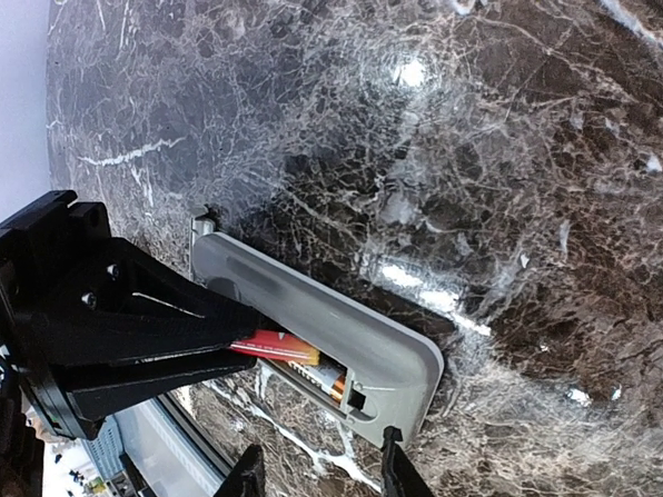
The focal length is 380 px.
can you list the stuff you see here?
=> black gripper, grey remote-like device, batteries, marbled surface
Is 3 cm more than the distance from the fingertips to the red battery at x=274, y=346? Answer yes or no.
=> no
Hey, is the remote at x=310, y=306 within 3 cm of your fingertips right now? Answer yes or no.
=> no
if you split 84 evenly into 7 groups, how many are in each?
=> 12 in each
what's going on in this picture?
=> a black gripper has a red and yellow battery at the open compartment of a grey remote-like device lying on a brown marbled surface.
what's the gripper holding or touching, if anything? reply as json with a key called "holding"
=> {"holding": "red and yellow battery"}
